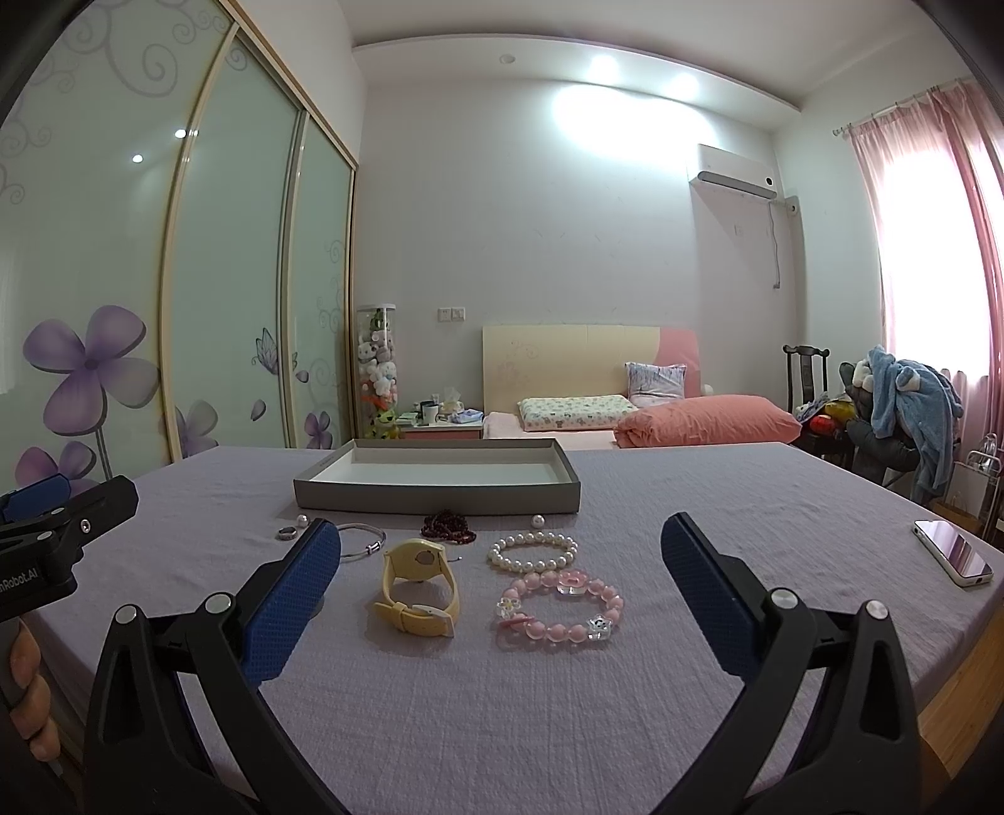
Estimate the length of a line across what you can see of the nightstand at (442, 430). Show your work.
Physical size ≈ 48.6 cm
Endpoints: (399, 430), (481, 430)
Size in the image = 481 - 399 = 82 px
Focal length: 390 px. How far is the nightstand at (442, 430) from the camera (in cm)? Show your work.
Distance from the camera = focal length × physical size / size in the image = 390 × 48.6 / 82 = 231.1 cm
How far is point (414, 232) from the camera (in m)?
2.384
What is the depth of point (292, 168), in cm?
144.0
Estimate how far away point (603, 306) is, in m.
2.484
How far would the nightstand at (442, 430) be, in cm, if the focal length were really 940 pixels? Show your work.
Distance from the camera = focal length × physical size / size in the image = 940 × 48.6 / 82 = 557.1 cm
